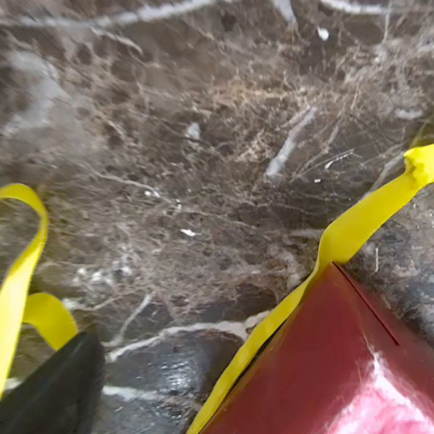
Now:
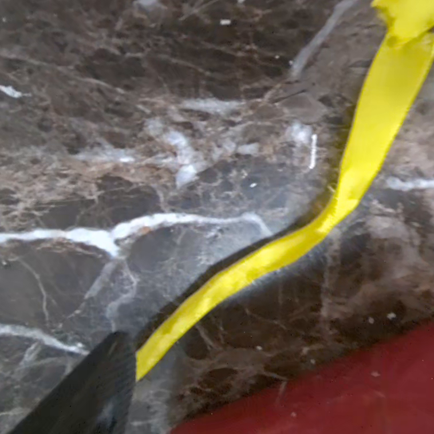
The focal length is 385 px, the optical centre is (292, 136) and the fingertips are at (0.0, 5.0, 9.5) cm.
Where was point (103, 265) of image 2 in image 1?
[238, 347]
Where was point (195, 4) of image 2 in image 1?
[299, 172]
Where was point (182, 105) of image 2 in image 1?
[291, 233]
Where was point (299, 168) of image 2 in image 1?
[368, 271]
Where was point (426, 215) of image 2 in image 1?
out of view
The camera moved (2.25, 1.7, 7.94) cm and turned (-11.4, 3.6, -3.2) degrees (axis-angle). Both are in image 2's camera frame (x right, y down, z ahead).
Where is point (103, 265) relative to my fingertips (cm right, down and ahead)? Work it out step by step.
Match in image 1: (238, 347)
Lens distortion: small
With the camera's turn undone = (238, 347) rotated by (11.4, -3.6, 3.2) degrees = (210, 254)
Parallax in x = 210 − 103 = 107 px
Pixels from centre = 210 − 292 = -82 px
Depth = (focal length × move right − pixels from centre × move ahead) ÷ parallax = (385 × 2.25 − (-82) × 7.94) ÷ 107 = (866.25 − (-651.08)) ÷ 107 = 1517.33 ÷ 107 = 14.2 cm
Right of the camera ≈ -7.0 cm
Down from the camera ≈ 4.5 cm
From the fingertips = (right, down, depth) − fingertips = (-7.0, 4.5, 14.2) − (0.0, 5.0, 9.5) = (-7.0, -0.5, 4.7) cm
Between the fingers? no
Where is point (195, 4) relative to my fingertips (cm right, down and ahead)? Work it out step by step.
Match in image 1: (299, 172)
Lens distortion: small, but non-square pixels can throw off triangulation
Estimated depth ≈ 12.6 cm
Right of the camera ≈ -3.2 cm
Down from the camera ≈ -4.0 cm
From the fingertips = (right, down, depth) − fingertips = (-3.2, -4.0, 12.6) − (0.0, 5.0, 9.5) = (-3.2, -9.0, 3.1) cm
Between the fingers? no
